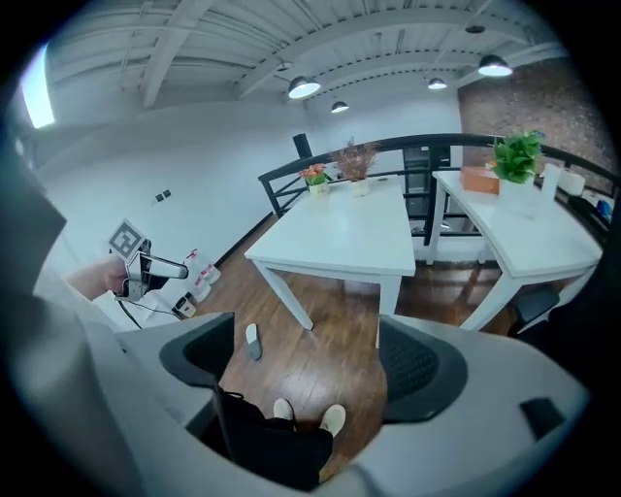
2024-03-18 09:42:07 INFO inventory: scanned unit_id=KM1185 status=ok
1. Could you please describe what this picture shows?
A wide-angle view of a bright room with white tables, potted plants, hanging lamps and a wooden floor, with dark gripper jaws in the foreground and a person's hand holding a device with a square marker at the left.
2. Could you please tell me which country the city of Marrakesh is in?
Marrakesh is in Morocco.
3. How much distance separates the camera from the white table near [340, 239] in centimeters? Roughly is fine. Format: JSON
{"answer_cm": 50}
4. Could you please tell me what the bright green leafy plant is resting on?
It is on the white table on the right.
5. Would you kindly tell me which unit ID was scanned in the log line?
The scanned unit ID was KM1185.
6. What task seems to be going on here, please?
Possibly demonstrating with hand-held grippers
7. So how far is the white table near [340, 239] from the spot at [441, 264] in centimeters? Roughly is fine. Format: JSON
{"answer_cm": 129}
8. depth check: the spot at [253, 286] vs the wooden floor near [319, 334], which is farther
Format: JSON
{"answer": "spot at [253, 286]"}
